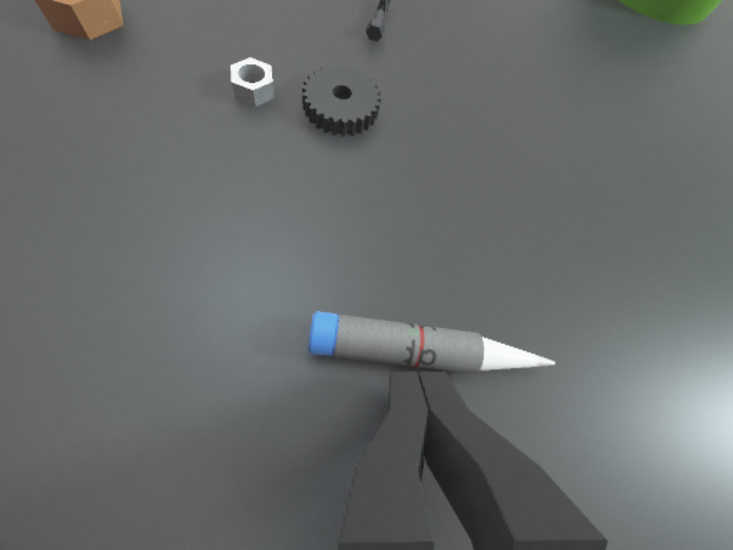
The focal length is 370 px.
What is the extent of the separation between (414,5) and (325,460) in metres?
0.265

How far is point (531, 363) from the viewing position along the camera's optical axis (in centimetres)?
14.2

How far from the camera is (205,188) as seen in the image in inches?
6.45

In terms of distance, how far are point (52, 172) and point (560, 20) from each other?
1.024 feet

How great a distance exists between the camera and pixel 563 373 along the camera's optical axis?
0.154 metres

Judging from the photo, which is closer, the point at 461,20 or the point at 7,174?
the point at 7,174

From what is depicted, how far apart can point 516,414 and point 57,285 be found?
0.595 feet

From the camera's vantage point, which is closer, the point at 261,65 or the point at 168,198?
the point at 168,198

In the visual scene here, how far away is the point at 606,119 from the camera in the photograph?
220mm

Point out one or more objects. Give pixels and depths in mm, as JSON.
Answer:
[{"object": "gear", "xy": [335, 109], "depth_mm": 180}, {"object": "bolt", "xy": [377, 23], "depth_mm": 210}, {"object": "nut", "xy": [252, 75], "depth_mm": 189}, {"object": "marker", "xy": [413, 345], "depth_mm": 133}]

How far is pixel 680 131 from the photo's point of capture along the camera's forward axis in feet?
0.740

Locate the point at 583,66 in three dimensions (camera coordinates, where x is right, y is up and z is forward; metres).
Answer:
(0.139, 0.134, 0.237)

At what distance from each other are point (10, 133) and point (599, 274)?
0.895 feet

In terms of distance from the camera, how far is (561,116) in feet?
0.707

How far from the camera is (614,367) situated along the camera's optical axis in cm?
15.8

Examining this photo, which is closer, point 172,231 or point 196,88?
point 172,231

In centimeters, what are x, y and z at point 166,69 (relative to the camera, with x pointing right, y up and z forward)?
(-10.1, 10.4, 18.8)

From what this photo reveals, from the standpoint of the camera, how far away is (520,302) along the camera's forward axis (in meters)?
0.164
